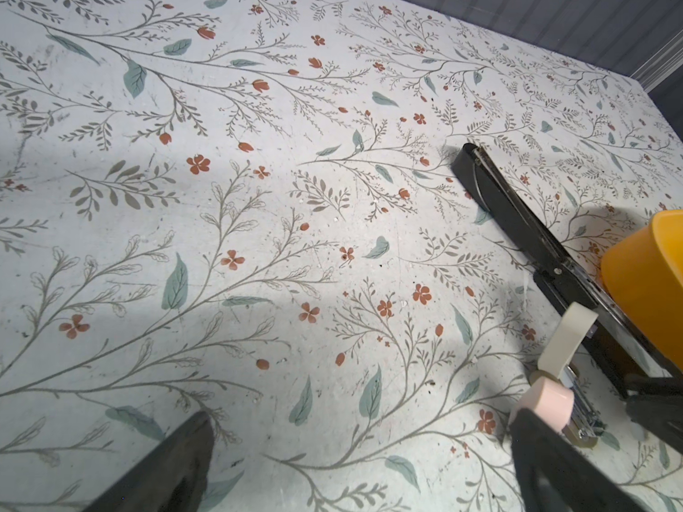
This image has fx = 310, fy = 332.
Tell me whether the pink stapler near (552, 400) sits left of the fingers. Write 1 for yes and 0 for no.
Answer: 0
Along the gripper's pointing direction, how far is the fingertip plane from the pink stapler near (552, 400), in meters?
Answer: 0.052
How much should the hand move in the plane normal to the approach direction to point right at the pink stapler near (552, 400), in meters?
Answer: right by 0.105 and down by 0.054
